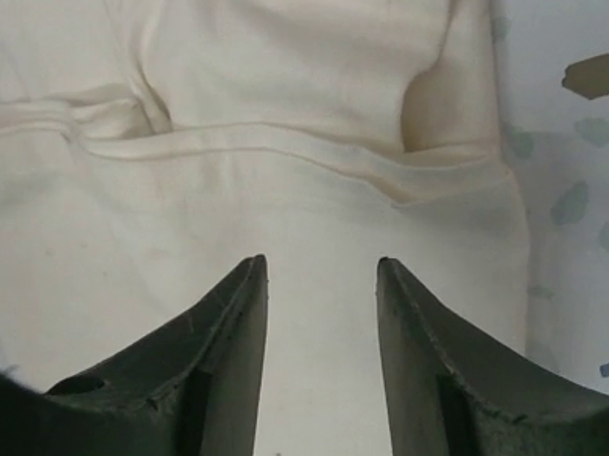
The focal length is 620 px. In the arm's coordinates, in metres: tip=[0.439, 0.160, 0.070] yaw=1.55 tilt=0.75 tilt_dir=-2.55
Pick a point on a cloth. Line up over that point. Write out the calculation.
Cloth: pixel (214, 22)
Spot straight below the gripper: (390, 223)
Offset right in the picture: about -0.065 m
Offset up in the picture: about 0.059 m
Picture right, in the arm's axes = (cos(yaw), sin(yaw)) = (cos(1.55), sin(1.55)) = (0.021, 1.000)
Picture up, in the arm's axes = (-sin(yaw), cos(yaw)) = (-1.000, 0.021)
Move = offset right * picture right + offset up * picture up = -0.065 * (0.021, 1.000) + 0.059 * (-1.000, 0.021) = (-0.060, -0.064) m
Target = tip + move = (0.439, 0.160) + (-0.060, -0.064) = (0.379, 0.096) m
Length of the move = sqrt((-0.060)^2 + (-0.064)^2) = 0.088 m
Lined up before the move (within 0.02 m)? 0.088 >= 0.02, so no
